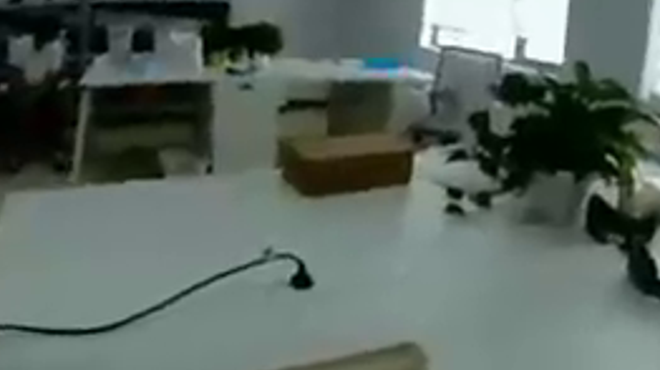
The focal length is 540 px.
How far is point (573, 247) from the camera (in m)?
1.061
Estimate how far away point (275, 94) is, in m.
3.320
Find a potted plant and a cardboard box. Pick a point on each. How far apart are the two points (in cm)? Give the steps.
Potted plant: at (555, 134), depth: about 115.2 cm
Cardboard box: at (316, 164), depth: about 121.2 cm
Gap in the image plane: about 54.2 cm
Depth gap = 121.2 - 115.2 = 6.0 cm
Straight-line distance = sqrt(gap in the image plane^2 + depth gap^2) = sqrt(54.2^2 + 6.0^2) = 54.5 cm
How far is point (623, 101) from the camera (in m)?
1.140
